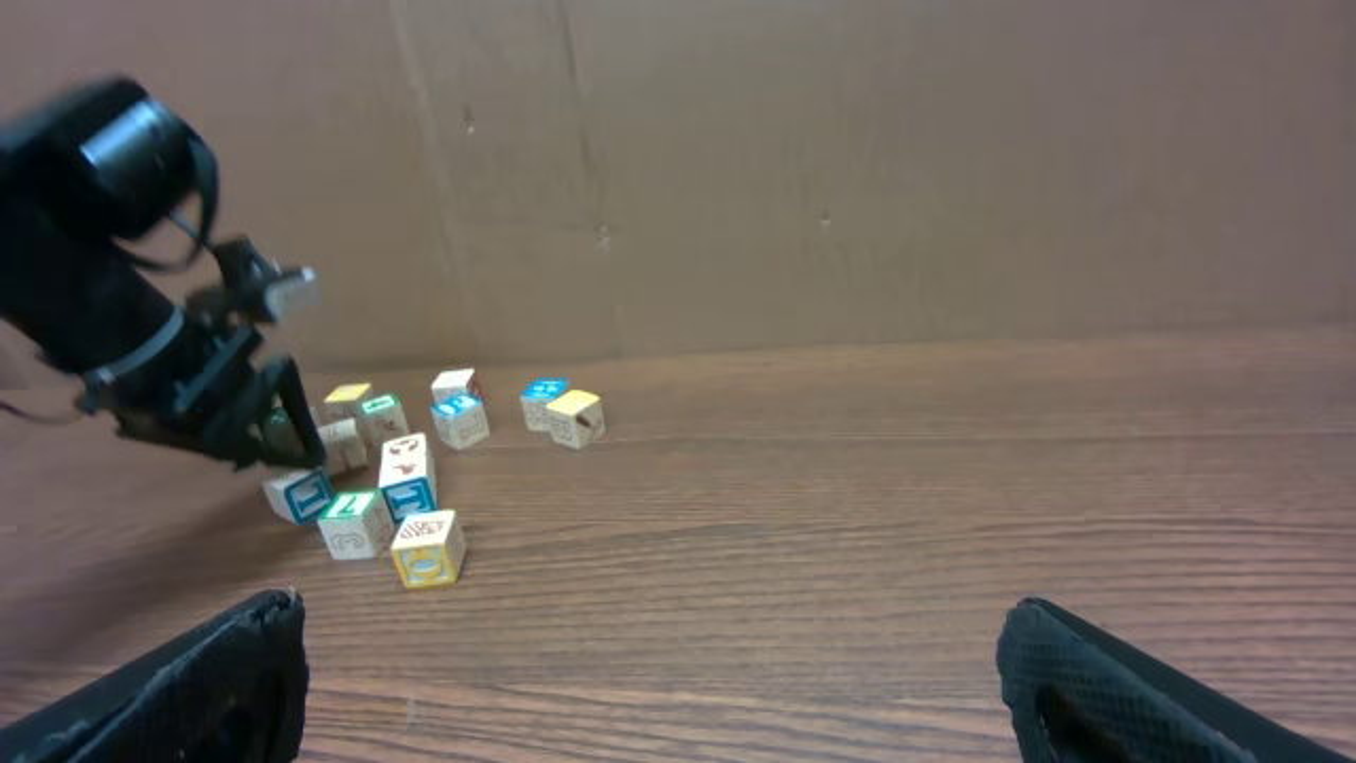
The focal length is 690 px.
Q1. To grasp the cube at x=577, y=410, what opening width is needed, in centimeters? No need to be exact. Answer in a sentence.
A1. The real-world width of the cube at x=577, y=410 is close to 4 cm.

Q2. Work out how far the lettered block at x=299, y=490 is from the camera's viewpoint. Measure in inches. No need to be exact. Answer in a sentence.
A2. The lettered block at x=299, y=490 sits 18 in from the camera.

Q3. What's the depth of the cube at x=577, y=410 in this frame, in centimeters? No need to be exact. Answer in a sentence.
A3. From where the picture was taken, the cube at x=577, y=410 is about 50 cm away.

